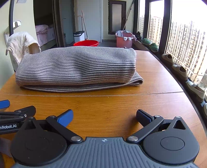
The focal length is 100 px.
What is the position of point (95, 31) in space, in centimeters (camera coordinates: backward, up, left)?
(-211.9, 140.4, 22.3)

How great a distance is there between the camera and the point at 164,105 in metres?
0.17

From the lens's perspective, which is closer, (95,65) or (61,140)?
(61,140)

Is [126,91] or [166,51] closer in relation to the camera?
[126,91]

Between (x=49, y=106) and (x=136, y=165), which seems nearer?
(x=136, y=165)

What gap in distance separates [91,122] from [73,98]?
0.211 feet

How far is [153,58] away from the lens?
0.33 meters

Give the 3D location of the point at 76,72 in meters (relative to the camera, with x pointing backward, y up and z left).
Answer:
(-0.184, 0.030, 0.056)

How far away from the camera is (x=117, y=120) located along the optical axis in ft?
0.48

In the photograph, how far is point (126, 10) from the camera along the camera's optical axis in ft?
5.79

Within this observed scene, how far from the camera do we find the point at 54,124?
71 millimetres

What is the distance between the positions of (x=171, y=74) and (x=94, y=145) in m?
1.08

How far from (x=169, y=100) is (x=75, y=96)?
196 mm

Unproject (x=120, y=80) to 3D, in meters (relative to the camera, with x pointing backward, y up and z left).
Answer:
(-0.178, 0.014, -0.030)

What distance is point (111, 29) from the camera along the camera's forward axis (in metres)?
2.15

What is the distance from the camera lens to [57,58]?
196 millimetres

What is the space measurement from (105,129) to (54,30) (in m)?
1.75

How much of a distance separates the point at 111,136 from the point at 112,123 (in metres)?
0.02

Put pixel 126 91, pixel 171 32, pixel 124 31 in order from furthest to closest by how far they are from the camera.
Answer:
pixel 124 31 → pixel 171 32 → pixel 126 91

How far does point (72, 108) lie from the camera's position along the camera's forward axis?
16.4cm

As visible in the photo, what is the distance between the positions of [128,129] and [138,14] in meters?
2.57

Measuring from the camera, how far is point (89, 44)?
1.24 meters

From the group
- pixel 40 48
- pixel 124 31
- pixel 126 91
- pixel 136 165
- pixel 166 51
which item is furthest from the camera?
pixel 124 31
